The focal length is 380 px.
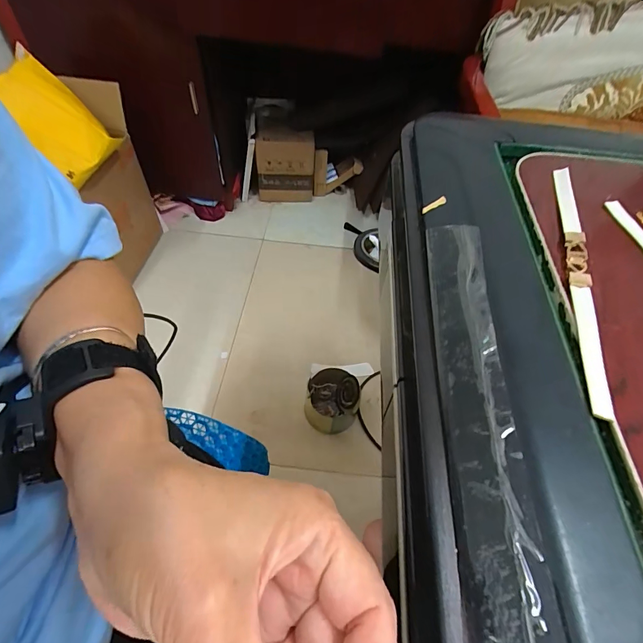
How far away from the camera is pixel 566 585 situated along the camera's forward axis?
140 mm

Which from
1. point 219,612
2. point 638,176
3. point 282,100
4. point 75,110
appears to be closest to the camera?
point 219,612

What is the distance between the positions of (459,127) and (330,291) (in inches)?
35.26

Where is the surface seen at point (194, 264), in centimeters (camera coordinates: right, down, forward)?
(-44.3, -19.9, 131.7)

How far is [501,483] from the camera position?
0.534 feet

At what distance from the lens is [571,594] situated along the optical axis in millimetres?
139

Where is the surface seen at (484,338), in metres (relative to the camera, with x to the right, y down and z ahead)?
(0.089, 0.009, 0.206)

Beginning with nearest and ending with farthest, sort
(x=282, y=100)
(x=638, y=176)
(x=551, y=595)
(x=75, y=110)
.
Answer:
(x=551, y=595) → (x=638, y=176) → (x=75, y=110) → (x=282, y=100)

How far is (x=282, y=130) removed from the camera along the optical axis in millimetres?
1273

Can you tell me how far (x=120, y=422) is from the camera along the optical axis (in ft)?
0.521

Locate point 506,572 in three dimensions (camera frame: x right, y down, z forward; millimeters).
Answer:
(71, 96, 144)

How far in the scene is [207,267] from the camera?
1.302 m

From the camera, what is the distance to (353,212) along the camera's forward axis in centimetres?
141.4

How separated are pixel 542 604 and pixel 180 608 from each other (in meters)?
0.126

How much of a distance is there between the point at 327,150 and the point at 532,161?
1143mm

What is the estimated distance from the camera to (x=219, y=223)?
1.351 metres

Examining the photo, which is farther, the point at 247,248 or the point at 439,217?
the point at 247,248

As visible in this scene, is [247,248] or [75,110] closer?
[75,110]

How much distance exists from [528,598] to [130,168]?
4.221ft

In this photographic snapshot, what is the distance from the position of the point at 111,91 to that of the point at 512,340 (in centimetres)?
116.6

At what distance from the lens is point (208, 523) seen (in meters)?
0.125

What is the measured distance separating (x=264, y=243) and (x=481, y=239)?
1144 mm
